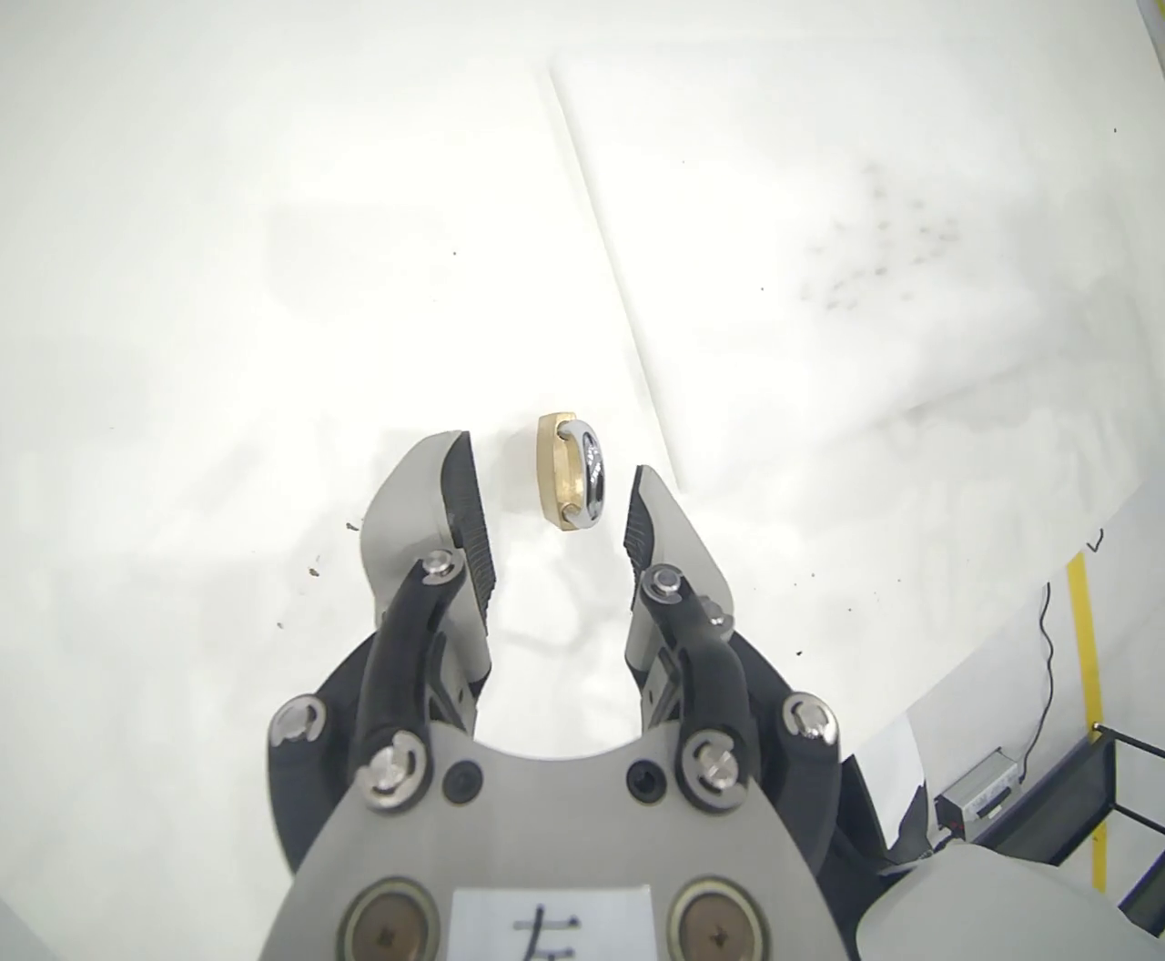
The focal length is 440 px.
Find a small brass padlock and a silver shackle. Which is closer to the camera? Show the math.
Small brass padlock: at (555, 478), depth ≈ 16.1 cm
Silver shackle: at (594, 478), depth ≈ 13.6 cm
Comparison: 13.6 < 16.1
Closer: silver shackle
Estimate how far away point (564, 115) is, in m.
0.18
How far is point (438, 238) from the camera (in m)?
0.17
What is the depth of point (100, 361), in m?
0.15
